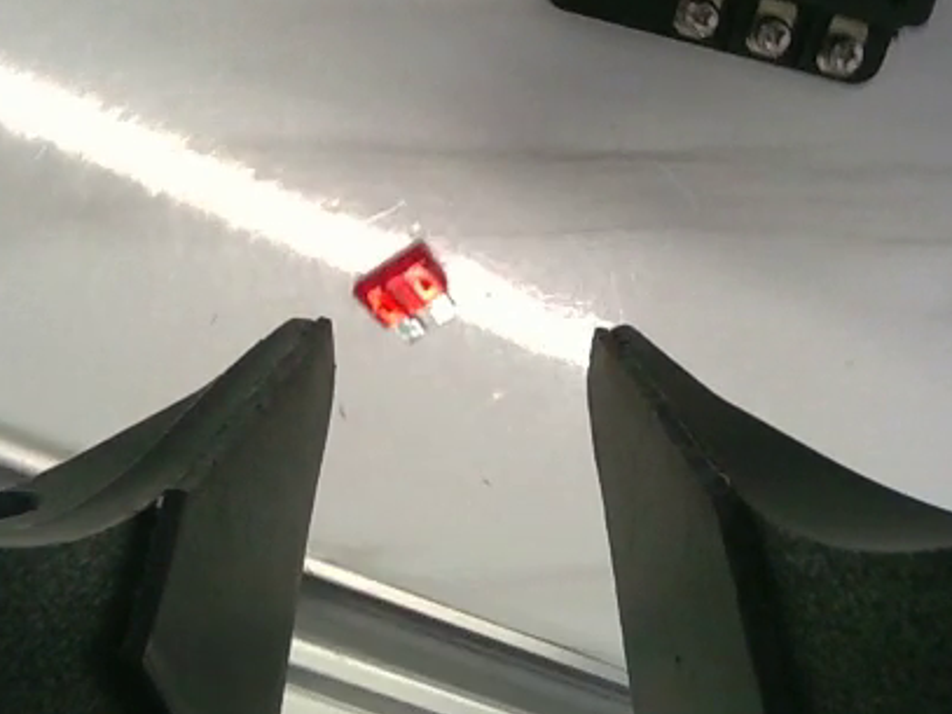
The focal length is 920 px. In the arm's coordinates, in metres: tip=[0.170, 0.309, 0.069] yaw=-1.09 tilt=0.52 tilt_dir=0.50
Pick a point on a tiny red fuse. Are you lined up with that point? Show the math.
Tiny red fuse: pixel (405, 293)
Spot straight below the gripper: (455, 221)
Offset right in the picture ≈ -0.012 m
Offset up in the picture ≈ -0.016 m
Picture right, in the arm's axes = (cos(yaw), sin(yaw)) = (cos(-1.09), sin(-1.09)) = (0.462, -0.887)
Picture up, in the arm's axes = (-sin(yaw), cos(yaw)) = (0.887, 0.462)
Move = offset right × picture right + offset up × picture up = -0.012 × (0.462, -0.887) + (-0.016) × (0.887, 0.462) = (-0.020, 0.003) m
Target = tip + move = (0.170, 0.309) + (-0.020, 0.003) = (0.150, 0.312) m
Length of the move = √((-0.020)² + 0.003²) = 0.02022 m
Lined up (within 0.02 m)? 0.02022 ≥ 0.02, so no
